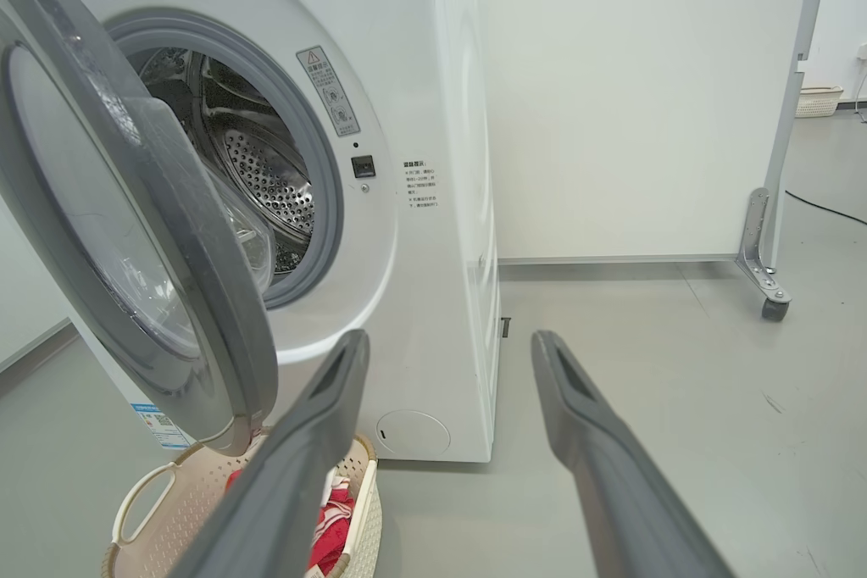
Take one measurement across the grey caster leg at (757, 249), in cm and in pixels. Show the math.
Physical span ≈ 23.9 cm
Edges: (748, 207), (772, 321)
Apparent span = √((772 − 748)² + (321 − 207)²) = 116 px
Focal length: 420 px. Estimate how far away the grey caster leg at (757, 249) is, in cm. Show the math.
Distance from the camera = focal length × physical span / apparent span = 420 × 23.9 / 116 = 86.5 cm
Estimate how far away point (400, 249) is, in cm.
42.5
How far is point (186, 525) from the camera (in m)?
0.518
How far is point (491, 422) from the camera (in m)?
0.602
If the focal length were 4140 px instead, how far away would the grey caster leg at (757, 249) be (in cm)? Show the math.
Distance from the camera = focal length × physical span / apparent span = 4140 × 23.9 / 116 = 853.0 cm
